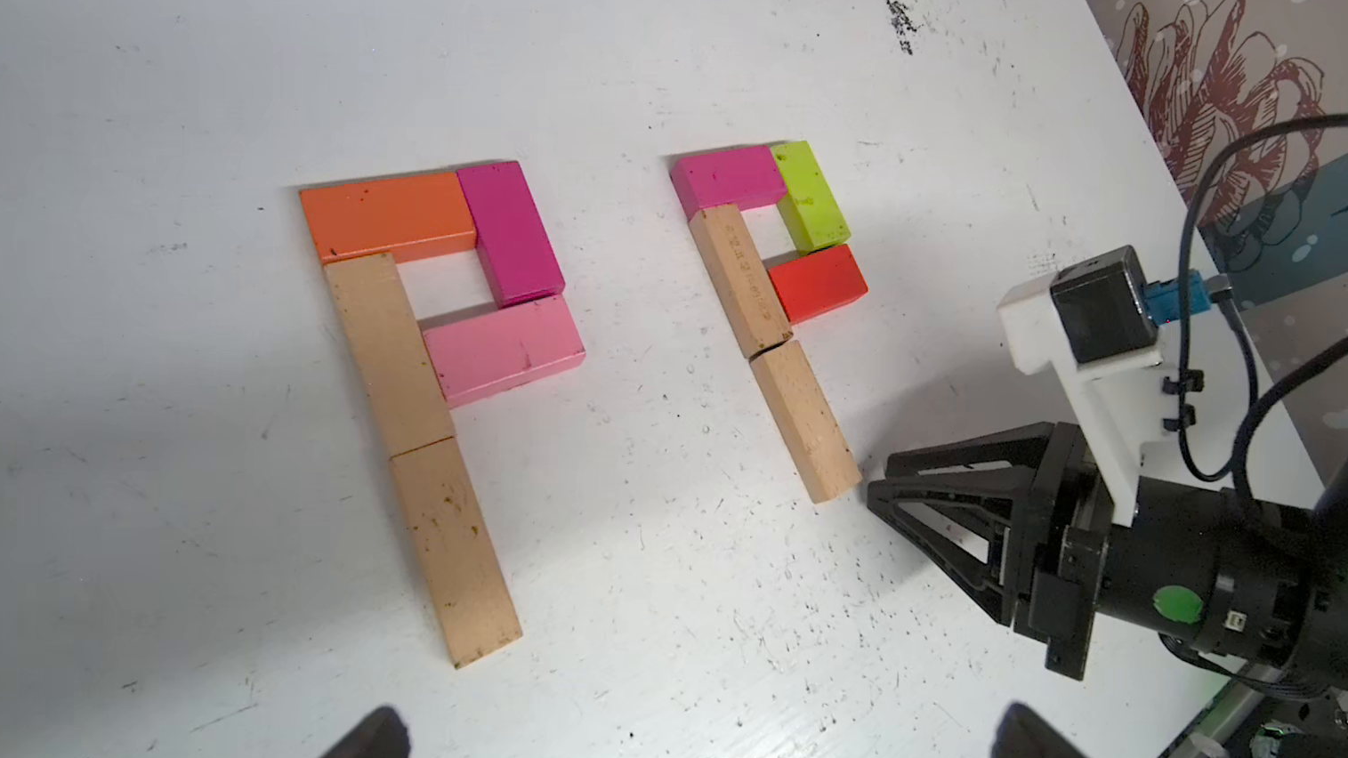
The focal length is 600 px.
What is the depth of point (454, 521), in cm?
22.2
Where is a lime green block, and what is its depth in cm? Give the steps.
Location: (810, 210)
Opposite edges: (778, 145), (826, 246)
Size in the image = √((826 - 778)² + (246 - 145)²) = 112 px
True size ≈ 6.2 cm
Distance from the camera = focal length · true size / size in the image = 600 · 6.2 / 112 = 33.2 cm
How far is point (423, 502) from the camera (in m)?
0.220
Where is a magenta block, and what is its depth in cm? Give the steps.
Location: (513, 243)
Opposite edges: (485, 165), (532, 299)
Size in the image = √((532 - 485)² + (299 - 165)²) = 142 px
True size ≈ 6.1 cm
Distance from the camera = focal length · true size / size in the image = 600 · 6.1 / 142 = 25.8 cm
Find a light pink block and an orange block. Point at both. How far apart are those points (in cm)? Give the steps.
Light pink block: pixel (496, 350), depth ≈ 24.5 cm
Orange block: pixel (407, 217), depth ≈ 24.6 cm
Offset in the image plane ≈ 6.3 cm
Depth offset = 24.6 - 24.5 = 0.1 cm
Distance = √(offset in the image plane² + depth offset²) = √(6.3² + 0.1²) = 6.3 cm
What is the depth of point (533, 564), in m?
0.243
